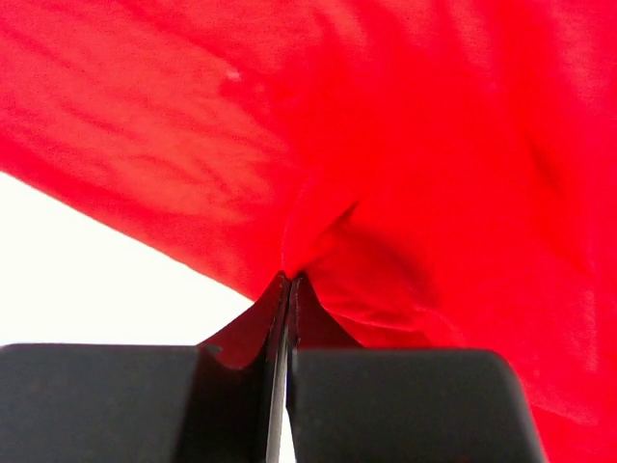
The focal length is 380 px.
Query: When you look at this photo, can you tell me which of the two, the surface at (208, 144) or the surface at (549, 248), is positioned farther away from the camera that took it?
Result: surface at (208, 144)
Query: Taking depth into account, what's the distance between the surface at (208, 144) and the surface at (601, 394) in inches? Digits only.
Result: 8.5
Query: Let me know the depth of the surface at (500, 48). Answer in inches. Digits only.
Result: 5.5
